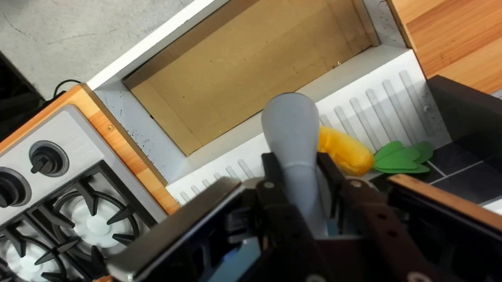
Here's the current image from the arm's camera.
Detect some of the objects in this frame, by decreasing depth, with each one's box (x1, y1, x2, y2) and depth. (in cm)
1. silver gas stove: [0, 105, 167, 281]; 37.4 cm
2. green leaf toy: [373, 141, 434, 174]; 31.3 cm
3. yellow corn toy: [318, 126, 375, 176]; 29.8 cm

